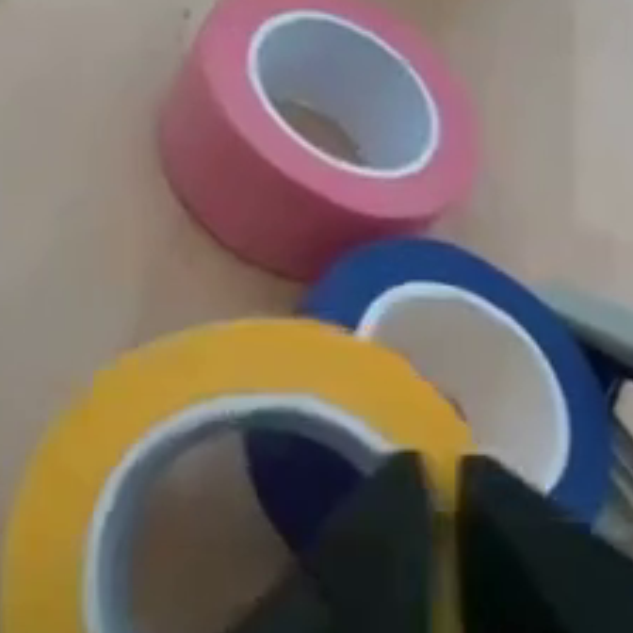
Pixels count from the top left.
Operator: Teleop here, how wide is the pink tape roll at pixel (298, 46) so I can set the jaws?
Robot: Just about 5.6 cm.
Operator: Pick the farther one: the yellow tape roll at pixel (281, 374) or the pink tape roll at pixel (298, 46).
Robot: Farther: the pink tape roll
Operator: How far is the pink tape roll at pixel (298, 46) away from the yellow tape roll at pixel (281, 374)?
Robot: approx 10.2 cm
